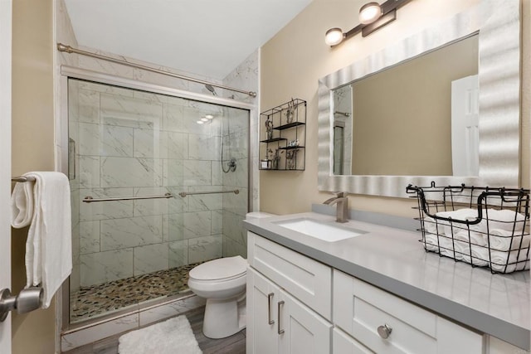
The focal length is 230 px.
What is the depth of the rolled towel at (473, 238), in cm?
66.8
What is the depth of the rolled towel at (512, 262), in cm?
61.4
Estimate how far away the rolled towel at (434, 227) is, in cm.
77.7
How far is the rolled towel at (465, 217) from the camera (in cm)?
73.8
